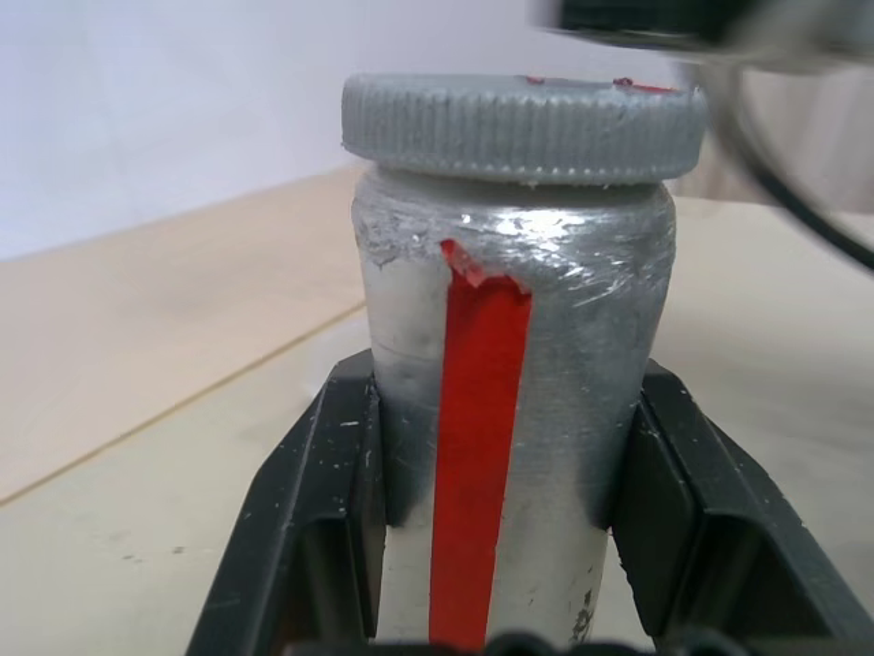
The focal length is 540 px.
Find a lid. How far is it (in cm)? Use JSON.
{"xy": [508, 129], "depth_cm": 5.6}
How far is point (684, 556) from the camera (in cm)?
6.2
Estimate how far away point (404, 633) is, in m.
0.09
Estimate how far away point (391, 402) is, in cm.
7.4
